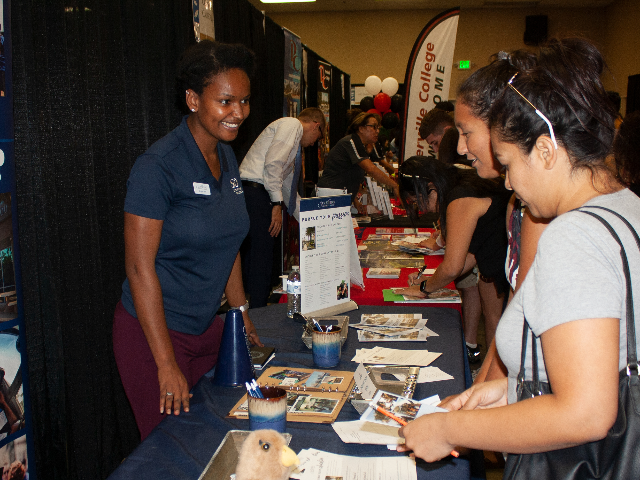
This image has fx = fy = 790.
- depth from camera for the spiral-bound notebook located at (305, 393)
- about 2.12 m
